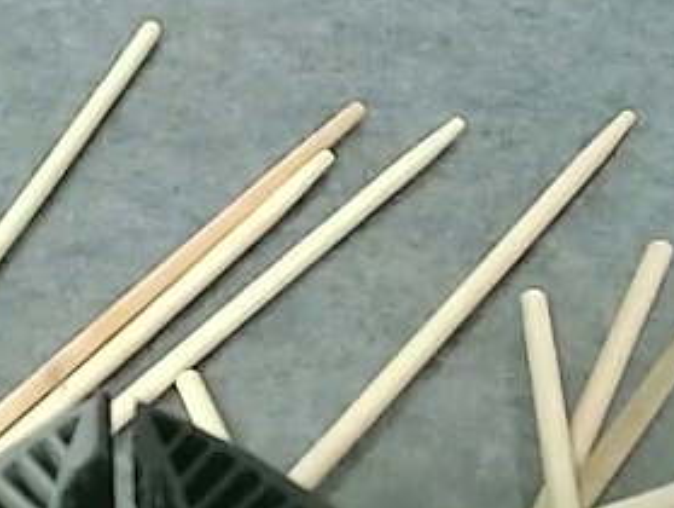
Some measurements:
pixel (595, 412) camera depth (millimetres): 230
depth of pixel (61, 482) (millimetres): 109
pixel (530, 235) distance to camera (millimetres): 255
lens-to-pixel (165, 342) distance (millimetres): 238
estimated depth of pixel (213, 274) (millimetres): 246
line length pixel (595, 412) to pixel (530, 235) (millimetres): 45
